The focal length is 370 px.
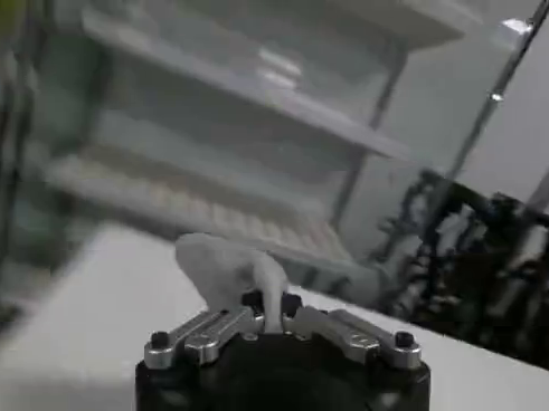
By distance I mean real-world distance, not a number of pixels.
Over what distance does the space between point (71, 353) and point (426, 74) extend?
3.917ft

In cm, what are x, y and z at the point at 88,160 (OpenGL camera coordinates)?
(-53.2, 13.0, -102.0)

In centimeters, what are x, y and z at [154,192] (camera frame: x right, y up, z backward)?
(-33.0, 3.5, -99.6)

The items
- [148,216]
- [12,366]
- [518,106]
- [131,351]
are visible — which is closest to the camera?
[12,366]

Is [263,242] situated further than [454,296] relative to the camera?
No

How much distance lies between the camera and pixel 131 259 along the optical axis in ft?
1.731

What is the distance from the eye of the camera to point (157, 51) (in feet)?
2.719

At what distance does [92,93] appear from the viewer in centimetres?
108.1

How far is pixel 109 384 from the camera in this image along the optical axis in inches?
12.75

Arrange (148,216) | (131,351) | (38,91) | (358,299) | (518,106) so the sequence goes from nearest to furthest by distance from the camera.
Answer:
(131,351) < (38,91) < (148,216) < (358,299) < (518,106)

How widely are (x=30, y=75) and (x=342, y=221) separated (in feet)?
3.314

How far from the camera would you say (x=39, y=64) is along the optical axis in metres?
0.700

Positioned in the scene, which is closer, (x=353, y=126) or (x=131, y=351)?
(x=131, y=351)

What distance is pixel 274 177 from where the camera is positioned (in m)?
1.326

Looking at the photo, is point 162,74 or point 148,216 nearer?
point 148,216

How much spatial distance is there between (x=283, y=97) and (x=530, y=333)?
1.287 metres

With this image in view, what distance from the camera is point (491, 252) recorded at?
1.332m

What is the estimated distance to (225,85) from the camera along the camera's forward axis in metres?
0.872

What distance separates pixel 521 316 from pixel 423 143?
84.0cm

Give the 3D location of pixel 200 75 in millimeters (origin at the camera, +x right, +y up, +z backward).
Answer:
(-174, 304, -856)

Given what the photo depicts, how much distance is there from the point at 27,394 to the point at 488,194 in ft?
6.599

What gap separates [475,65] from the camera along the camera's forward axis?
976 millimetres

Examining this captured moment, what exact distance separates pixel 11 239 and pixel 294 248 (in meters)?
0.709
